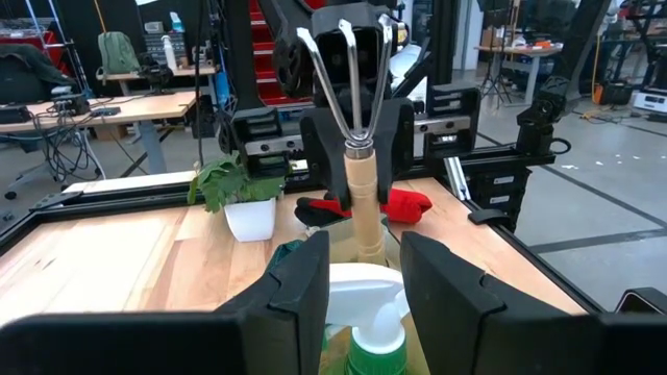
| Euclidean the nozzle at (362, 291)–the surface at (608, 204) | 2.70 metres |
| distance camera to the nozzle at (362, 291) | 0.17 metres |
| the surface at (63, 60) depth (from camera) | 3.57 metres |
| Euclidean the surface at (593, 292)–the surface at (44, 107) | 2.86 metres |
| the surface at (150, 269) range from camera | 0.45 metres |
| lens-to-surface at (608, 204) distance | 2.20 metres |
